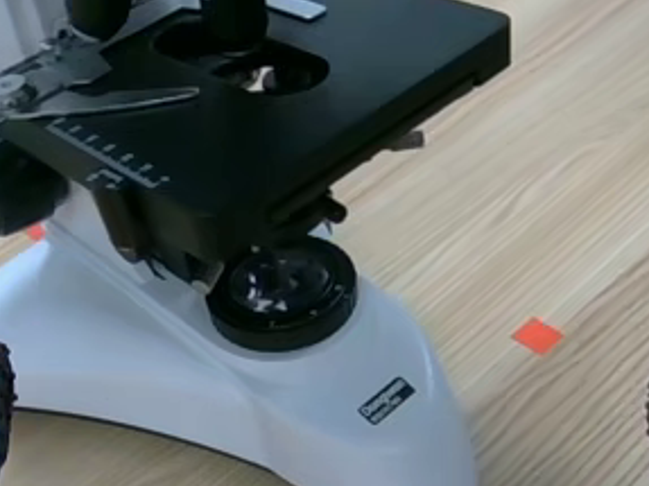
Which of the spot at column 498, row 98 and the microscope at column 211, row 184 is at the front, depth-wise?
microscope at column 211, row 184
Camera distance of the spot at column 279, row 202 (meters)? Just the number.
0.27
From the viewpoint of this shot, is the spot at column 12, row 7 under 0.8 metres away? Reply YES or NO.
YES
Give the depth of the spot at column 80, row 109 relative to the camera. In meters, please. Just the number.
0.31
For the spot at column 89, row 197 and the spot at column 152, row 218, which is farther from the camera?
spot at column 89, row 197
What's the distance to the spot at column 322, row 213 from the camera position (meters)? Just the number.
0.32
